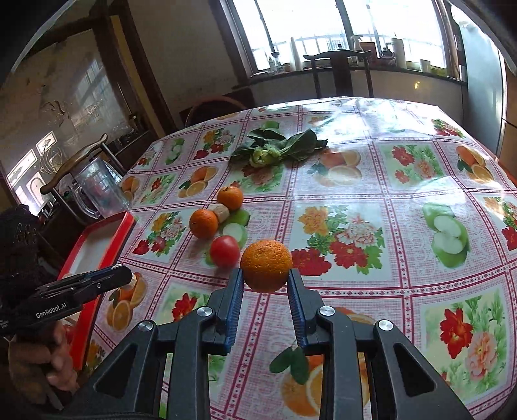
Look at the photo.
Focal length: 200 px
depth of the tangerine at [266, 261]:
11.9cm
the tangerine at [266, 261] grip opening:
3.2cm
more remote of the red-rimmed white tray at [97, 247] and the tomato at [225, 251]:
the red-rimmed white tray
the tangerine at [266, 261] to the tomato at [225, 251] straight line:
7.7cm
